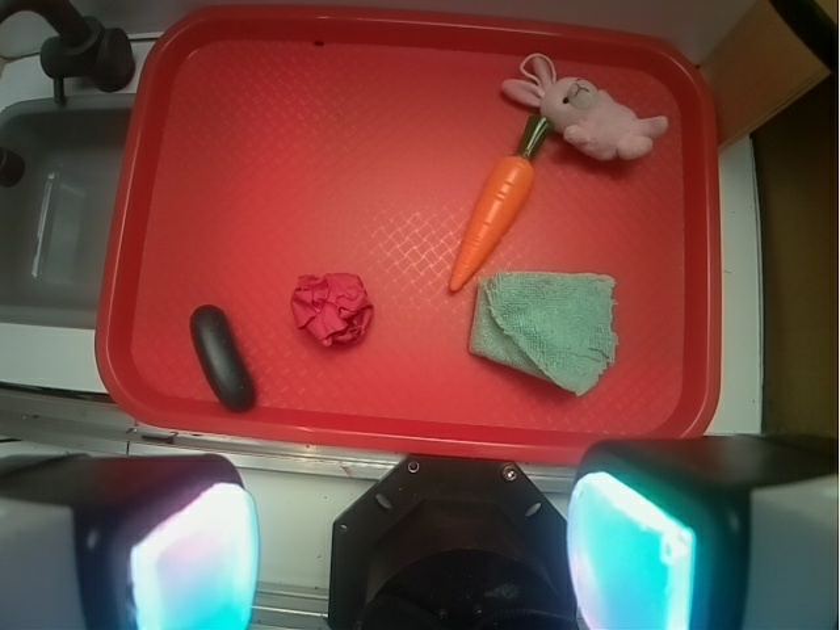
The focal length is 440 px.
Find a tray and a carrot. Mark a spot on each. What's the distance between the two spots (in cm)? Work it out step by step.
Tray: pixel (263, 118), depth: about 30.5 cm
Carrot: pixel (494, 219), depth: about 27.8 cm
Offset across the image: about 17.8 cm
Depth offset = 30.5 - 27.8 = 2.7 cm
Total distance = sqrt(offset across the image^2 + depth offset^2) = sqrt(17.8^2 + 2.7^2) = 18.0 cm
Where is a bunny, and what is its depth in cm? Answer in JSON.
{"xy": [587, 114], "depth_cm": 27.2}
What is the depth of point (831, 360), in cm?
23.2
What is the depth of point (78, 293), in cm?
29.7
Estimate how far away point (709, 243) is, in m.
0.274
